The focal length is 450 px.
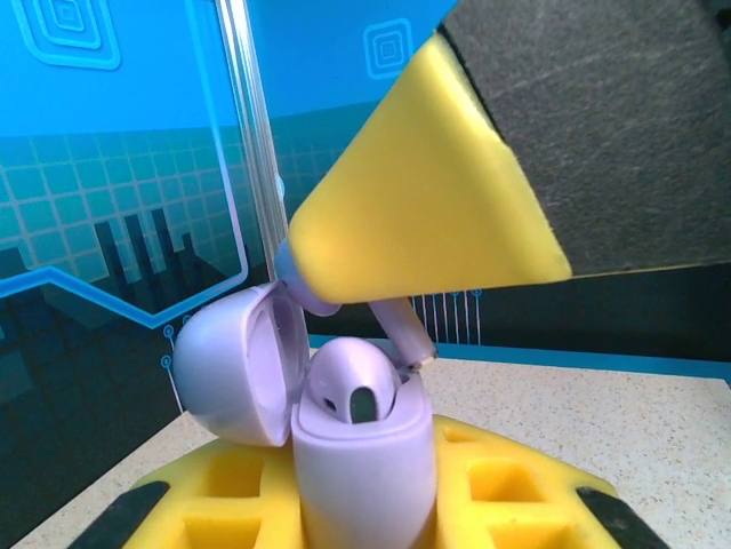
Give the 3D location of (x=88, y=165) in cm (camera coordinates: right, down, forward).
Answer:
(-33.6, -13.1, 53.4)

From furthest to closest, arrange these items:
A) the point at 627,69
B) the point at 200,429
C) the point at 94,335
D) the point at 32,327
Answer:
the point at 200,429 → the point at 94,335 → the point at 32,327 → the point at 627,69

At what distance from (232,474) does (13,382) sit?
529mm

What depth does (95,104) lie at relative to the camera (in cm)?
54.3

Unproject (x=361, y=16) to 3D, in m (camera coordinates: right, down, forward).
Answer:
(-0.006, -0.384, 0.660)

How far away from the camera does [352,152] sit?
6.2 cm

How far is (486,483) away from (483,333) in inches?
27.68

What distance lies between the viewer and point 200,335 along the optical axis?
0.203 ft

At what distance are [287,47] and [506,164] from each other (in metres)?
0.772

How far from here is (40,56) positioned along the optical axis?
0.488m

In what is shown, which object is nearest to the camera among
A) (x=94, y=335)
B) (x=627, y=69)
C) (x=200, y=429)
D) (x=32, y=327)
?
(x=627, y=69)

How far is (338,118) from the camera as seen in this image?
72.8cm

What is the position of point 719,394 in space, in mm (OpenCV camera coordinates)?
(428, 145, 533)

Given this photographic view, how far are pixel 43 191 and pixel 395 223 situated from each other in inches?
22.31

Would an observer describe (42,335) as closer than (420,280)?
No

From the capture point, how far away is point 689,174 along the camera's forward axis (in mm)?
53

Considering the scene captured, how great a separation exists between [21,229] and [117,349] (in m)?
0.181

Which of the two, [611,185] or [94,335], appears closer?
[611,185]

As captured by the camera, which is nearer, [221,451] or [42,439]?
[221,451]

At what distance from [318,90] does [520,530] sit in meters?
0.755

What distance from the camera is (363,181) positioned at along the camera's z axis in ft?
0.203

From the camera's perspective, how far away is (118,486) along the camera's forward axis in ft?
1.706

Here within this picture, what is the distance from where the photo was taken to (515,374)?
63.6 centimetres
